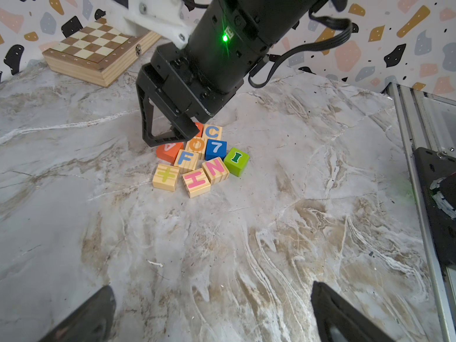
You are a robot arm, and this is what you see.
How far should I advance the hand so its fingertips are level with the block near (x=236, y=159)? Approx. 203 mm
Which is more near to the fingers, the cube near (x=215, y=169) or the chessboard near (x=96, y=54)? The cube
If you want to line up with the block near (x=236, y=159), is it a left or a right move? Right
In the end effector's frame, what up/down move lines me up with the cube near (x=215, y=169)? 21 mm down
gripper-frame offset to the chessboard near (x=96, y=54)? 221 mm left; 122 mm up; 369 mm forward
